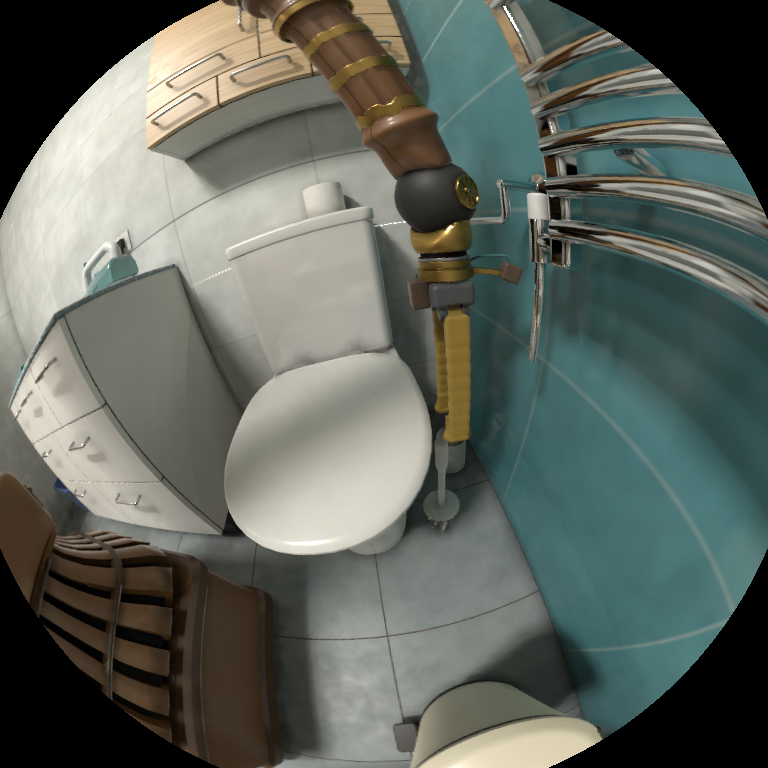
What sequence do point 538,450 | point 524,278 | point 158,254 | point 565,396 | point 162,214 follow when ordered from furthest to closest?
1. point 158,254
2. point 162,214
3. point 538,450
4. point 524,278
5. point 565,396

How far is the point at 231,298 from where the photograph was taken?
2.267 feet

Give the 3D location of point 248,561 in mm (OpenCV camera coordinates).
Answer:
(-439, 575, 590)

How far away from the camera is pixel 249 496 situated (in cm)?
29.8

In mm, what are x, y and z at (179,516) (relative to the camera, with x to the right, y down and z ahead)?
(-623, 404, 511)

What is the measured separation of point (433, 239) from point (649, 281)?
24.0 centimetres

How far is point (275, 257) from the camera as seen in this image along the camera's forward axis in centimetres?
50.2

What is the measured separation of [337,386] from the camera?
490 millimetres

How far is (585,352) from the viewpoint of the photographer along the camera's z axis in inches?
10.44

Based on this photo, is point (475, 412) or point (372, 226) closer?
point (372, 226)

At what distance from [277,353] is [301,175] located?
535 millimetres

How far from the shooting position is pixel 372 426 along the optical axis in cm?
38.1

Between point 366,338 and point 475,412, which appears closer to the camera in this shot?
point 366,338

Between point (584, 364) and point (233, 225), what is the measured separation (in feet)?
3.01

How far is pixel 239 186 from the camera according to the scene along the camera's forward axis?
50.1 centimetres

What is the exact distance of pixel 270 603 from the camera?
0.44 meters

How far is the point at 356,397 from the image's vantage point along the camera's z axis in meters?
0.45

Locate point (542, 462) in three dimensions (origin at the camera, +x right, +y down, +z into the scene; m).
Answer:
(0.316, 0.157, 0.417)

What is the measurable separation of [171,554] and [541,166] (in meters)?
0.94

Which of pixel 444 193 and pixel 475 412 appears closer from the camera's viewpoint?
pixel 444 193

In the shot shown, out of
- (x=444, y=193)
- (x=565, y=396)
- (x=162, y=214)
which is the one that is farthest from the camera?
(x=162, y=214)

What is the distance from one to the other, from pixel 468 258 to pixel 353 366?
1.155 feet

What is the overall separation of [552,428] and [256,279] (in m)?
0.71
